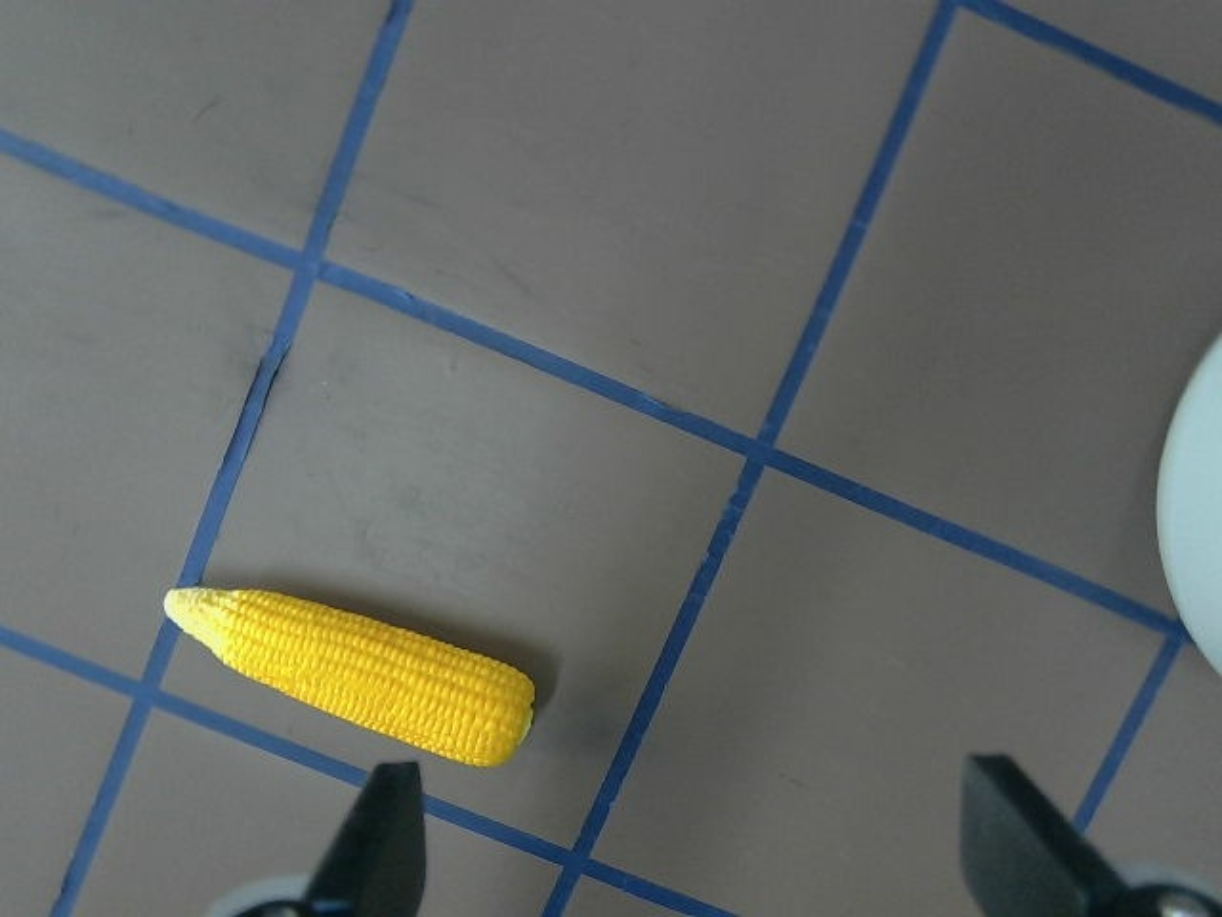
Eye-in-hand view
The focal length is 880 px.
the corn width estimate (inches): 2
the corn distance to camera (inches): 16
the corn longest visible dimension (inches): 7
